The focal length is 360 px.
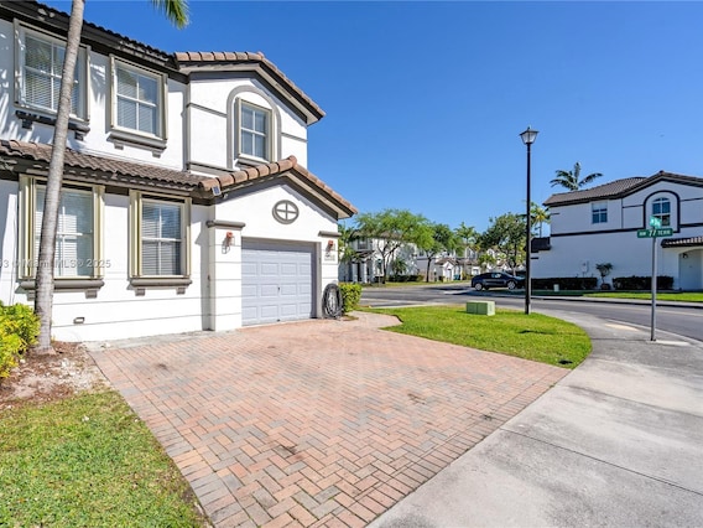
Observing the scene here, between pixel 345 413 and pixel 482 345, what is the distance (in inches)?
206

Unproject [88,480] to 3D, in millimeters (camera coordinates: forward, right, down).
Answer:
(3093, -2274, 1867)

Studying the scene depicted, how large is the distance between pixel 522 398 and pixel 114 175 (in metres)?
9.10

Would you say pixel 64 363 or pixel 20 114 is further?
pixel 20 114

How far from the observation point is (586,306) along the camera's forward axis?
65.7 ft

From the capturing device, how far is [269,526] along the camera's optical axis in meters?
2.68

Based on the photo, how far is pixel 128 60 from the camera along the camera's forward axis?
9.21 meters

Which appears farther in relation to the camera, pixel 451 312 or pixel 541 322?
pixel 451 312

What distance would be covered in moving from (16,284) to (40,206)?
1675 millimetres

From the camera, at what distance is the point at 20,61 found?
773 cm

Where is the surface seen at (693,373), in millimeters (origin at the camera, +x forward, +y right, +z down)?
(6921, 6499, 2081)

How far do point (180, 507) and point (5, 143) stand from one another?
837 cm

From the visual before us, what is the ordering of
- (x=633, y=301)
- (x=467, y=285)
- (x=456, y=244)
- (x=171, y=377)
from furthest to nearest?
(x=456, y=244)
(x=467, y=285)
(x=633, y=301)
(x=171, y=377)

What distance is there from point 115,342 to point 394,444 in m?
7.16

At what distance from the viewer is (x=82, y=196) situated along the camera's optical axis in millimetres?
8030

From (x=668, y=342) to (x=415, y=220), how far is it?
141ft

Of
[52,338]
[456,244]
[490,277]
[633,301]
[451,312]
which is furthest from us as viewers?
[456,244]

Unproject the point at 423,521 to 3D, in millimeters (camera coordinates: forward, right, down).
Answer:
(2772, 554, 1970)

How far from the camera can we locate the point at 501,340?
938 centimetres

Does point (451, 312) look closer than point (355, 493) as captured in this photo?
No

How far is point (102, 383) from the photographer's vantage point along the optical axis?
18.2ft

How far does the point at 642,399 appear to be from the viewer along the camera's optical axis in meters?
5.50

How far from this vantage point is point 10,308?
645 centimetres
